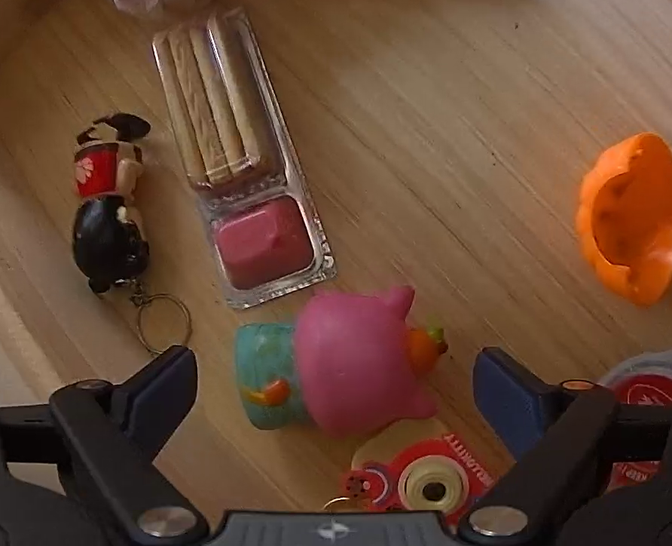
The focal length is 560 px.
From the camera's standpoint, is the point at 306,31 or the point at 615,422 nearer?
the point at 615,422

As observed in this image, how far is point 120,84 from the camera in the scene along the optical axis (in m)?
0.202

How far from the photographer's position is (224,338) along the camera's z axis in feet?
0.654

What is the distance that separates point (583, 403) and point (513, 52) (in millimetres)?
147

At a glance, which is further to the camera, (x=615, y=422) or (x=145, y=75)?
(x=145, y=75)

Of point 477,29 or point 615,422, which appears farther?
point 477,29

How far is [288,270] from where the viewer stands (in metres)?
0.197

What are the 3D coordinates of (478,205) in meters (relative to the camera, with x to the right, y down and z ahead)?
(0.051, -0.024, 0.194)

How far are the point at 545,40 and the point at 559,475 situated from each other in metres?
0.173

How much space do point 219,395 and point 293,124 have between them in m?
0.103

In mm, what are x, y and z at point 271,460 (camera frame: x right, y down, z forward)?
(-24, 69, 198)

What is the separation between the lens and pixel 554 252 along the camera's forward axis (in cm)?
19.2

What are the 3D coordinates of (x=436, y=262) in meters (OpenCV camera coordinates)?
(0.035, -0.004, 0.195)

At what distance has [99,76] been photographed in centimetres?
20.2

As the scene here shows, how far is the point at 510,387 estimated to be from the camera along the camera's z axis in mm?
112

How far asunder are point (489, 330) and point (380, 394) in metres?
0.050

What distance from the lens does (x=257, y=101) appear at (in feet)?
0.621

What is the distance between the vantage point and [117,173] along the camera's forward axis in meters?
0.188

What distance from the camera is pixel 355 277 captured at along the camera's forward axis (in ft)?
0.649

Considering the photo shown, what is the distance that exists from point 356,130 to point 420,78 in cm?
3.1

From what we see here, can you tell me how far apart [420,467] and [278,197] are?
0.105m
